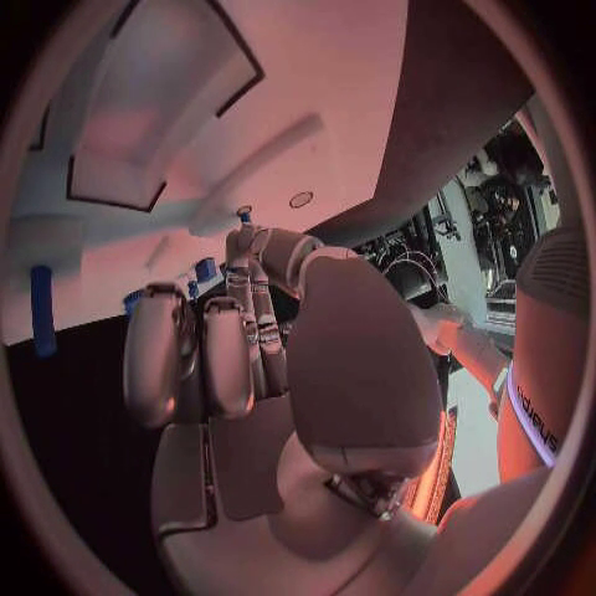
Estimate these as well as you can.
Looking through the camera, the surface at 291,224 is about 7.6 inches away.
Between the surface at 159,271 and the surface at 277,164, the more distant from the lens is the surface at 159,271.
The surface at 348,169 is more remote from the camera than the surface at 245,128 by 2.7 inches.
